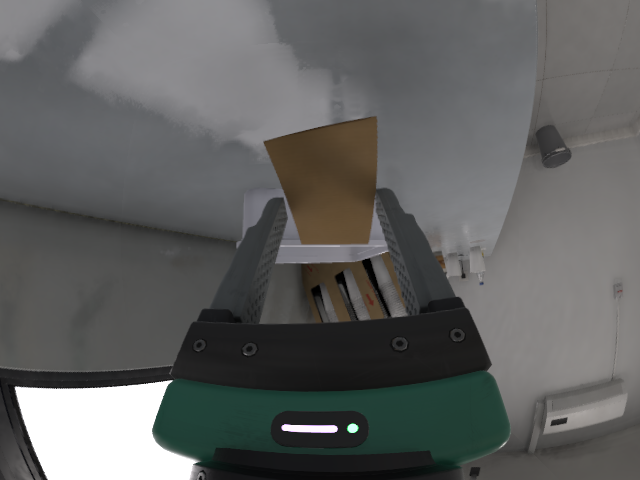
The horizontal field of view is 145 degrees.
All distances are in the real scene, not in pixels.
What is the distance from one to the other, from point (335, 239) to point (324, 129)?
4.32 inches

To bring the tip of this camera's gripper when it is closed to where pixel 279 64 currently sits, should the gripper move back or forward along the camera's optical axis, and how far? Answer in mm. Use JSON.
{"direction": "back", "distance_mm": 20}

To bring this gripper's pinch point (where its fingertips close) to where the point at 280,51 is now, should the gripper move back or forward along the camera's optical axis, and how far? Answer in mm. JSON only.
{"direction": "back", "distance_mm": 32}

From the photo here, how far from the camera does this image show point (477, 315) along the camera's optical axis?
1.73 metres

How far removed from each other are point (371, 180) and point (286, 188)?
0.172ft

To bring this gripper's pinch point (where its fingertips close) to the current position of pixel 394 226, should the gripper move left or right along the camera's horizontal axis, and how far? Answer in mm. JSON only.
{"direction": "right", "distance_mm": 29}

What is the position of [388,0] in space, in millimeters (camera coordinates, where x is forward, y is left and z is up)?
(95, -39, 138)

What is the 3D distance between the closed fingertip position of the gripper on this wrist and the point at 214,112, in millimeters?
132

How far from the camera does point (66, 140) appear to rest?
156 mm

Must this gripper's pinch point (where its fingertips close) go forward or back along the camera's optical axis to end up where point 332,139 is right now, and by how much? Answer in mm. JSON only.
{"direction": "back", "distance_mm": 44}

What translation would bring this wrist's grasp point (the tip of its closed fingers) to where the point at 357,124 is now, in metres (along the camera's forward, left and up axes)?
(-0.053, -0.011, 0.032)

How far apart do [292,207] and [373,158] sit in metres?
0.07

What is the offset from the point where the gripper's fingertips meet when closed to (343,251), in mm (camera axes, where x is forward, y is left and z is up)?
(374, -43, -49)

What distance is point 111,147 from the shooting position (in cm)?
19.5

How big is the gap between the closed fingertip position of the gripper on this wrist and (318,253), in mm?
361

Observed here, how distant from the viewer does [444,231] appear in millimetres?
718

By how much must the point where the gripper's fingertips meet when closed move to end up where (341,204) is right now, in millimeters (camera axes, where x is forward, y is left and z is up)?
(3, -8, 0)

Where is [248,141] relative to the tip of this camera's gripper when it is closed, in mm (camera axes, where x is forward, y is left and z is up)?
(71, 80, 76)

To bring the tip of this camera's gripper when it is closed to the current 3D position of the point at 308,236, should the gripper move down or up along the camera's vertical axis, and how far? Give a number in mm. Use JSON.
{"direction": "down", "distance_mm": 21}

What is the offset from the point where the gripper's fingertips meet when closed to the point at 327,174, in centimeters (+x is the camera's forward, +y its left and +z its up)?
(-2.2, 0.3, 1.4)
